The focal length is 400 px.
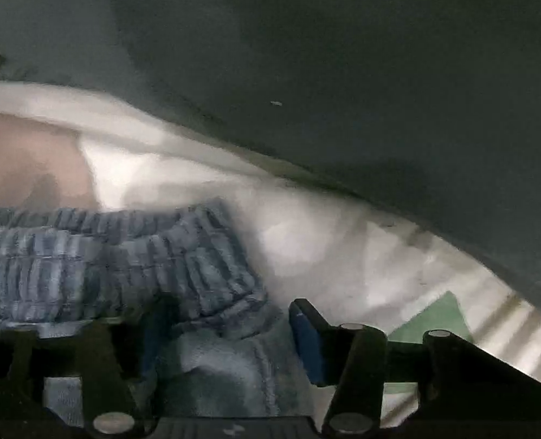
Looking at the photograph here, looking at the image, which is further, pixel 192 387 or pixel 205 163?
pixel 205 163

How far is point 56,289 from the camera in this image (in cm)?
12.7

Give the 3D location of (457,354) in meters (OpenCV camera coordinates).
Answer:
(0.043, 0.030, 0.081)

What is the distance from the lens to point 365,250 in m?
0.152

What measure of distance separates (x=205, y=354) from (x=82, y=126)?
0.109 meters

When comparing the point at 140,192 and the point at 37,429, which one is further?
the point at 140,192

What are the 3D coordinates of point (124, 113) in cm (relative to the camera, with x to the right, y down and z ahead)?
(-6.0, -4.4, 15.4)

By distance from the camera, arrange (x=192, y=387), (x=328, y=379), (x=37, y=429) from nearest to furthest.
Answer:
(x=37, y=429) → (x=328, y=379) → (x=192, y=387)

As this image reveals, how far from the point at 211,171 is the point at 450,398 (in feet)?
0.408

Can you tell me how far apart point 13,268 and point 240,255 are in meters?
0.086

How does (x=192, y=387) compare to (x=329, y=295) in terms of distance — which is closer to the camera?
(x=192, y=387)

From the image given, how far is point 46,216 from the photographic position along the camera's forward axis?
15.6 centimetres

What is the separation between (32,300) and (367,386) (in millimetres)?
119

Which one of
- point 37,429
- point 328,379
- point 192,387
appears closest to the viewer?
point 37,429

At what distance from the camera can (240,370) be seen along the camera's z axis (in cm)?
11.9

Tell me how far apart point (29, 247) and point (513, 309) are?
188mm

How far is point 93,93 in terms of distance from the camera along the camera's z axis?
0.509ft

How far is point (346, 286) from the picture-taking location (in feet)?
0.493

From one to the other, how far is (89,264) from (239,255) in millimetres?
53

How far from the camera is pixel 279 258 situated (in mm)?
154

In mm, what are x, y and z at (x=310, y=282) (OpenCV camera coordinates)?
(16, 24, 152)

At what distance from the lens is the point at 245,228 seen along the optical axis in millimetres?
157

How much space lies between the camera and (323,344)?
0.098 meters
